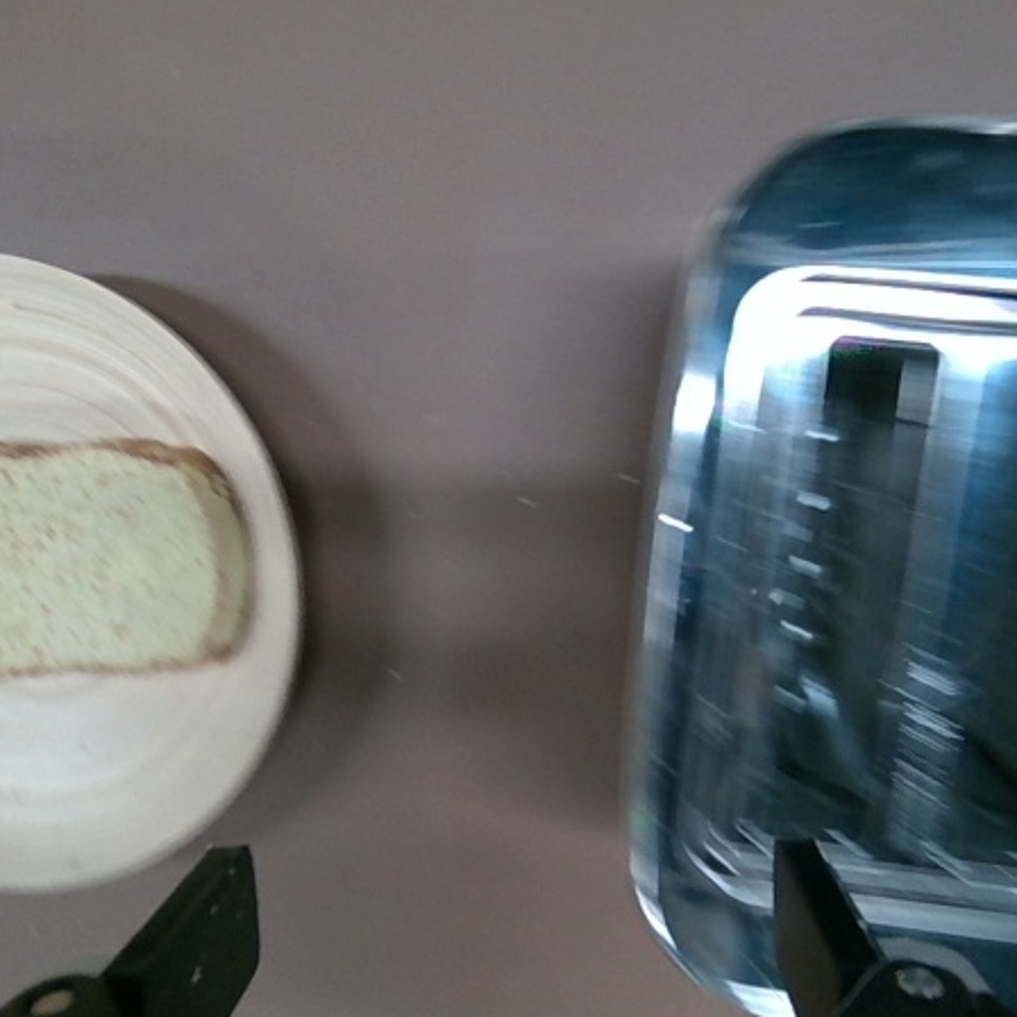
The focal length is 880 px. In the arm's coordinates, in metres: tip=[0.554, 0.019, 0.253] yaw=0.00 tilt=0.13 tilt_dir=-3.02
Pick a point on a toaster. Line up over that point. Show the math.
Toaster: at (977, 555)
Spot straight below the gripper: (612, 590)
Offset right in the image ≈ 0.108 m
Offset up in the image ≈ 0.044 m
Image right, in the arm's axes = (cos(yaw), sin(yaw)) = (cos(0.00), sin(0.00)) = (1.000, 0.000)
Image up, in the arm's axes = (-sin(yaw), cos(yaw)) = (0.000, 1.000)
Move = offset right × image right + offset up × image up = 0.108 × (1.000, 0.000) + 0.044 × (0.000, 1.000) = (0.108, 0.044) m
Target = tip + move = (0.554, 0.019) + (0.108, 0.044) = (0.662, 0.063) m
Distance to move = √(0.108² + 0.044²) = 0.117 m
Lined up to begin with (within 0.02 m)? 0.117 ≥ 0.02, so no
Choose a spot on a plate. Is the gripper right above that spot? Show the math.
Plate: at (44, 784)
Spot straight below the gripper: (612, 590)
Offset right in the image ≈ -0.288 m
Offset up in the image ≈ -0.099 m
Image right, in the arm's axes = (cos(yaw), sin(yaw)) = (cos(0.00), sin(0.00)) = (1.000, 0.000)
Image up, in the arm's axes = (-sin(yaw), cos(yaw)) = (0.000, 1.000)
Move = offset right × image right + offset up × image up = -0.288 × (1.000, 0.000) + (-0.099) × (0.000, 1.000) = (-0.288, -0.099) m
Target = tip + move = (0.554, 0.019) + (-0.288, -0.099) = (0.266, -0.080) m
Distance to move = √((-0.288)² + (-0.099)²) = 0.305 m
Lined up (within 0.02 m)? 0.305 ≥ 0.02, so no
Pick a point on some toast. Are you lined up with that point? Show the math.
Toast: at (101, 555)
Spot straight below the gripper: (612, 590)
Offset right in the image ≈ -0.237 m
Offset up in the image ≈ 0.021 m
Image right, in the arm's axes = (cos(yaw), sin(yaw)) = (cos(0.00), sin(0.00)) = (1.000, 0.000)
Image up, in the arm's axes = (-sin(yaw), cos(yaw)) = (0.000, 1.000)
Move = offset right × image right + offset up × image up = -0.237 × (1.000, 0.000) + 0.021 × (0.000, 1.000) = (-0.237, 0.021) m
Target = tip + move = (0.554, 0.019) + (-0.237, 0.021) = (0.317, 0.040) m
Distance to move = √((-0.237)² + 0.021²) = 0.238 m
Lined up (within 0.02 m)? 0.238 ≥ 0.02, so no
